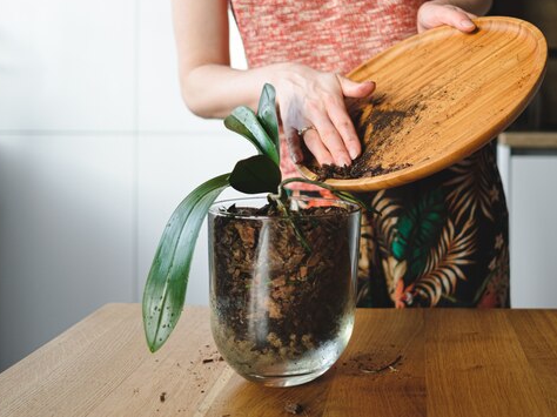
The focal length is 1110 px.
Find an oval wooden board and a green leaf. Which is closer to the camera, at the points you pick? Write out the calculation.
Oval wooden board: at (443, 99), depth ≈ 138.4 cm
Green leaf: at (176, 263), depth ≈ 109.6 cm
Depths: 109.6 < 138.4
Closer to the camera: green leaf
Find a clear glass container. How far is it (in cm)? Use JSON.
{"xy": [283, 286], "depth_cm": 108.9}
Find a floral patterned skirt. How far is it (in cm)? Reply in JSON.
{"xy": [438, 240], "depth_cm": 173.2}
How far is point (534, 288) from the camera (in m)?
3.351
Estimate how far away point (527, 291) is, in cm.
335.8
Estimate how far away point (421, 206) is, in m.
1.734
